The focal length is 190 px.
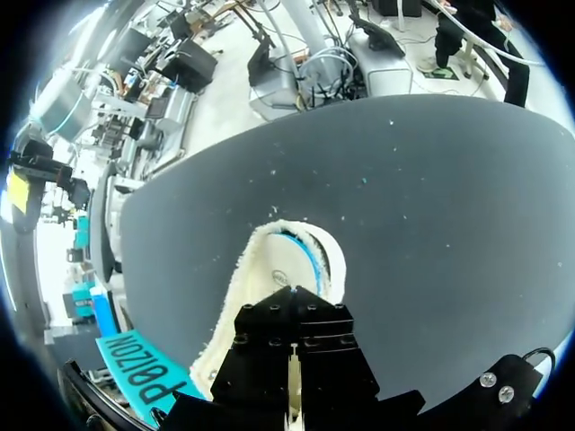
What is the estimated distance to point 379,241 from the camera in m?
0.14

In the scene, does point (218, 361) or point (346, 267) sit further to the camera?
point (346, 267)

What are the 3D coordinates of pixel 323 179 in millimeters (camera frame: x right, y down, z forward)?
(27, -37, 164)

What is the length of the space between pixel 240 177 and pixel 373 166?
13.8 cm

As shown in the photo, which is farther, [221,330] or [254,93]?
[254,93]

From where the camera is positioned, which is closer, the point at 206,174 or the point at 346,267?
the point at 346,267

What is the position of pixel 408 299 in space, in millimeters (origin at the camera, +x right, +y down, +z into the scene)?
(95, 65, 127)

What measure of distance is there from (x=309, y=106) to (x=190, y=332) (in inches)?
39.42

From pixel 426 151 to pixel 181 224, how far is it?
30.7 cm

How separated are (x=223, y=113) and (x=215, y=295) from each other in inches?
60.81

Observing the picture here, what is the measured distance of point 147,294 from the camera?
0.968ft

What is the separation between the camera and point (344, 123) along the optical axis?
15.9 cm

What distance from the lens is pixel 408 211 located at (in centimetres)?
13.3

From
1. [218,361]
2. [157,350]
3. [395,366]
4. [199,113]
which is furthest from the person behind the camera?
[199,113]

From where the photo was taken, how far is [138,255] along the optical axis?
0.32 meters

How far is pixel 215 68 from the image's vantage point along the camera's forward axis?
1.50 metres

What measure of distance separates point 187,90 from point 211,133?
81.4cm

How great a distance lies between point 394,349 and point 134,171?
331.2 centimetres

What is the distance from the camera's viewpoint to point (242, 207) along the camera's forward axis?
0.20 m

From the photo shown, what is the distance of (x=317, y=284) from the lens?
107 millimetres

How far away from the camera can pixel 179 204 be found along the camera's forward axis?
9.82 inches

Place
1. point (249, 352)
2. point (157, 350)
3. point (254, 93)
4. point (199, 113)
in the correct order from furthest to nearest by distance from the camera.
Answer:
point (199, 113)
point (254, 93)
point (157, 350)
point (249, 352)

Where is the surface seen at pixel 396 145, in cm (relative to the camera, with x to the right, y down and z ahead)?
(9.1, -6.6, 13.9)
